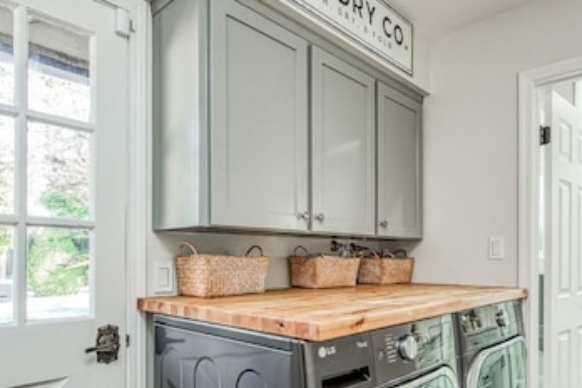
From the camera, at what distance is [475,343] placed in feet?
5.11

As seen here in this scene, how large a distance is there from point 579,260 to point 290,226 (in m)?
1.68

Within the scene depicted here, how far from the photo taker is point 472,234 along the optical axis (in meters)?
2.22

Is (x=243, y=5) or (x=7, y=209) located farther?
(x=243, y=5)

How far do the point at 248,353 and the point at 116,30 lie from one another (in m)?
1.24

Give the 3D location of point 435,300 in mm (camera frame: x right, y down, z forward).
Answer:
(529, 388, 1502)

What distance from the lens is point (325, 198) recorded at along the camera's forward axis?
6.24ft

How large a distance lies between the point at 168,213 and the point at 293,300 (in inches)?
21.6

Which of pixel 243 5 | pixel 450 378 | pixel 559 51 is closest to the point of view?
pixel 450 378

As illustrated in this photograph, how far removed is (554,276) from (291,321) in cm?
162

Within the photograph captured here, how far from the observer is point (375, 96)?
221cm

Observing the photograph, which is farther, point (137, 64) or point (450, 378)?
point (137, 64)

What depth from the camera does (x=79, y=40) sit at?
1621 millimetres

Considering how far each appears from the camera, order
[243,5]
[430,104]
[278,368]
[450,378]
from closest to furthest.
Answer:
[278,368], [450,378], [243,5], [430,104]

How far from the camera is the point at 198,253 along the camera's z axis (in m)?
1.77

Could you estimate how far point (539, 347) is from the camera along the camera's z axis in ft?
6.31

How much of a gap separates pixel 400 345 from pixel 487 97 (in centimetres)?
157

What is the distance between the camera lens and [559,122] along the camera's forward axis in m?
2.14

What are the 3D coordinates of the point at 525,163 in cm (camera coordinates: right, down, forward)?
(115, -14, 203)

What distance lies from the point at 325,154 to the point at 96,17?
0.96 m

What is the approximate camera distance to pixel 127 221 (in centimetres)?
164

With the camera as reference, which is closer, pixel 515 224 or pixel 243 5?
pixel 243 5

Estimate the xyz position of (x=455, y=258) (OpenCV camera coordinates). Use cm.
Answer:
(90, 36, 227)
